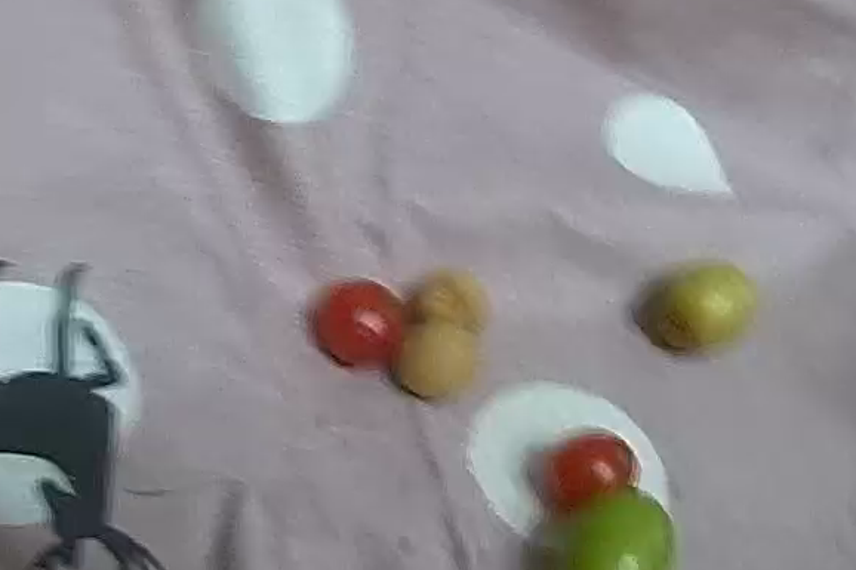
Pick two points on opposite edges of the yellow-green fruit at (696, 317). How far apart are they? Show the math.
Real span ≈ 3.5 cm
Endpoints: (696, 262), (696, 354)
Span in pixels = 354 - 262 = 92 px
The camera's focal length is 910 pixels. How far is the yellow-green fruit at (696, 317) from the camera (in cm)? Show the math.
Depth = focal length * real span / span in pixels = 910 * 3.5 / 92 = 34.6 cm
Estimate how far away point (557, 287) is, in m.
0.349
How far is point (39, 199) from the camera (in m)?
0.241
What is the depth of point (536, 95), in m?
0.372
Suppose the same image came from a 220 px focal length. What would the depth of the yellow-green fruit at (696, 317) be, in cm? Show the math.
Depth = focal length * real span / span in pixels = 220 * 3.5 / 92 = 8.4 cm
